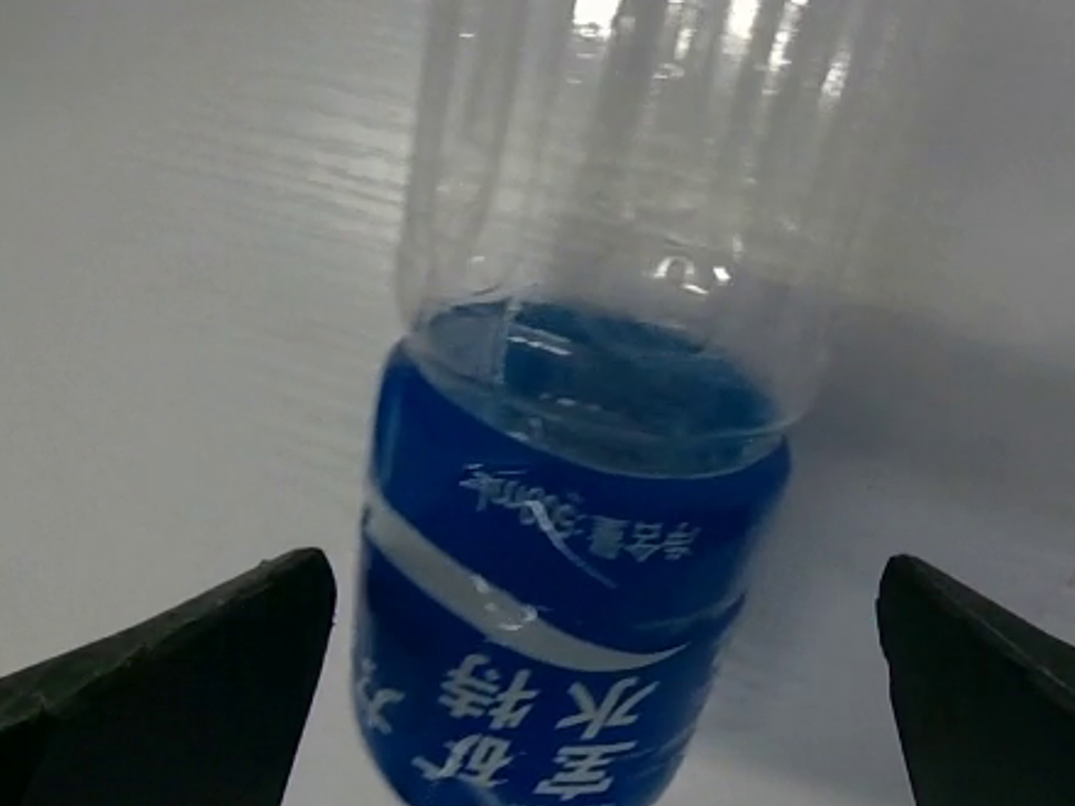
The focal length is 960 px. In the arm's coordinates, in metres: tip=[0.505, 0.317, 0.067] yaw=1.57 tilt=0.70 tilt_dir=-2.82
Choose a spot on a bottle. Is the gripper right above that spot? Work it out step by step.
Bottle: at (668, 57)
Going straight down, the gripper lands at: (599, 577)
Error right in the picture: about 0.001 m
Error up in the picture: about 0.083 m
Picture right, in the arm's axes = (cos(yaw), sin(yaw)) = (cos(1.57), sin(1.57)) = (0.001, 1.000)
Picture up, in the arm's axes = (-sin(yaw), cos(yaw)) = (-1.000, 0.001)
Move = error right * picture right + error up * picture up = 0.001 * (0.001, 1.000) + 0.083 * (-1.000, 0.001) = (-0.083, 0.001) m
Goal = tip + move = (0.505, 0.317) + (-0.083, 0.001) = (0.422, 0.318) m
Distance to move = sqrt((-0.083)^2 + 0.001^2) = 0.083 m
Lined up (within 0.02 m)? 0.083 >= 0.02, so no
